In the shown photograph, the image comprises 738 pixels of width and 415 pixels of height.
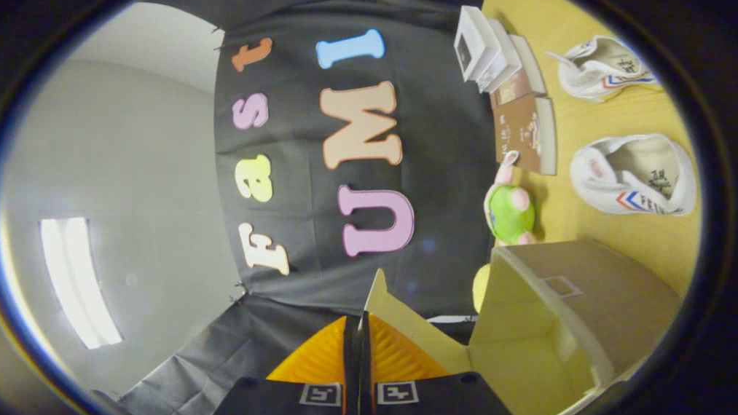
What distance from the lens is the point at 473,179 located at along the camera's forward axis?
2.708ft

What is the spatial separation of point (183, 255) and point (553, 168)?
1804 mm

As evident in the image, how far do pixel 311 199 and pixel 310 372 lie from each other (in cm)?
96.6

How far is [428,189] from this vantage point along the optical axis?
2.876 ft

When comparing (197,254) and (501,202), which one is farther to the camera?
(197,254)

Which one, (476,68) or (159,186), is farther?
(159,186)

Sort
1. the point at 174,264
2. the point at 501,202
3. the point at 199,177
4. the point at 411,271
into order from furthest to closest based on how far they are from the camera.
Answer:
the point at 199,177 → the point at 174,264 → the point at 411,271 → the point at 501,202

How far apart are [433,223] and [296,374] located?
0.879 meters

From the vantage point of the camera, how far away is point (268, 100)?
928mm

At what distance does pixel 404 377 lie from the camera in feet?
0.210

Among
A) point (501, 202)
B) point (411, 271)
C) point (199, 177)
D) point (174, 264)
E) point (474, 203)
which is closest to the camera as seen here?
point (501, 202)

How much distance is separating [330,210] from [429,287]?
0.573 m

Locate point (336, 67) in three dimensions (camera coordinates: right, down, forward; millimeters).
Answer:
(-126, -674, 826)

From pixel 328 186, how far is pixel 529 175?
2.412 ft

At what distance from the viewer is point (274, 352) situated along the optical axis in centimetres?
85.7

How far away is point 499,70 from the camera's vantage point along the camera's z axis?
0.372 m

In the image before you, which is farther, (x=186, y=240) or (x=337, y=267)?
(x=186, y=240)

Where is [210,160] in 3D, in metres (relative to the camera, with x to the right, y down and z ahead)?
(-0.971, -0.355, 1.218)

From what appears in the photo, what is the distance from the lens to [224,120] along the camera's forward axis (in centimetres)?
101.6

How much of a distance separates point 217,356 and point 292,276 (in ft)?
2.340

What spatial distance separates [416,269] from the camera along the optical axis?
95.3cm

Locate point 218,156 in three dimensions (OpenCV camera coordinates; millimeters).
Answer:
(-808, -337, 1085)

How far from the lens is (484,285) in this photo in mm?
528
